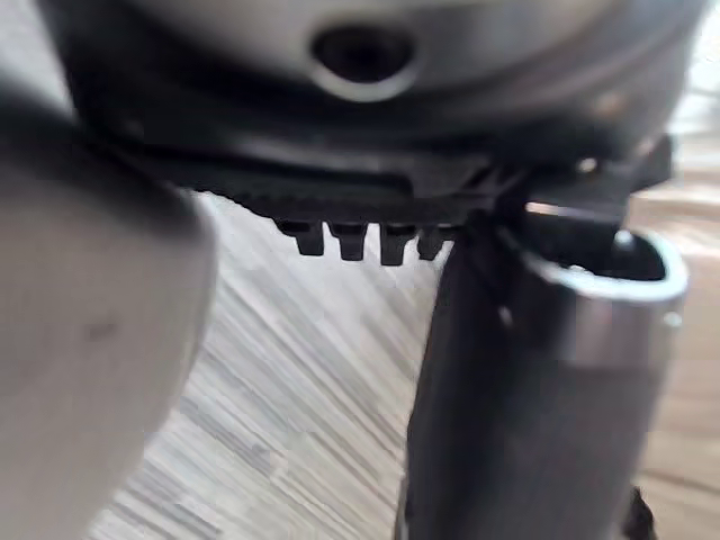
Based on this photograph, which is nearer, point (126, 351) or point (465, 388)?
point (465, 388)

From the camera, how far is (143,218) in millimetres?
107

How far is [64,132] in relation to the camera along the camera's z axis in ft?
0.26

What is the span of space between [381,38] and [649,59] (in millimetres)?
35

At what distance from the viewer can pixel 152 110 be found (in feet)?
0.16

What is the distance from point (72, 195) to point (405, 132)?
0.280 feet

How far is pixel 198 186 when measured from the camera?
6.3 centimetres

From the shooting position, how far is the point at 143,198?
0.10 meters

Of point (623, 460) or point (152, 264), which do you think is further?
point (152, 264)

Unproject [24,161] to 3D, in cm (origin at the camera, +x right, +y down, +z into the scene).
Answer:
(-7.8, -2.8, 7.2)

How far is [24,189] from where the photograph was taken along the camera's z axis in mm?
72

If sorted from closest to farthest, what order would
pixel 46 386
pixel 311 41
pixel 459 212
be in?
pixel 311 41 < pixel 459 212 < pixel 46 386

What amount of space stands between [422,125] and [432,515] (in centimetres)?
6.9

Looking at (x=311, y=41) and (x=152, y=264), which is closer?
(x=311, y=41)

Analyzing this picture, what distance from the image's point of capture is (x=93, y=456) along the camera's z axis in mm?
134

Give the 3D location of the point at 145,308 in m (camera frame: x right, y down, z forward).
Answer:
(-0.086, 0.008, 0.126)

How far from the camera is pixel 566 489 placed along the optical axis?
0.05m

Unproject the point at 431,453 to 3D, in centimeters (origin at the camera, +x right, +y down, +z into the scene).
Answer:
(1.1, 3.1, 6.3)

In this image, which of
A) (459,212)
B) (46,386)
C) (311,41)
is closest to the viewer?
(311,41)

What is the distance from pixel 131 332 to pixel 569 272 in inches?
5.54

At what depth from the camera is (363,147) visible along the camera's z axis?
2.07 inches
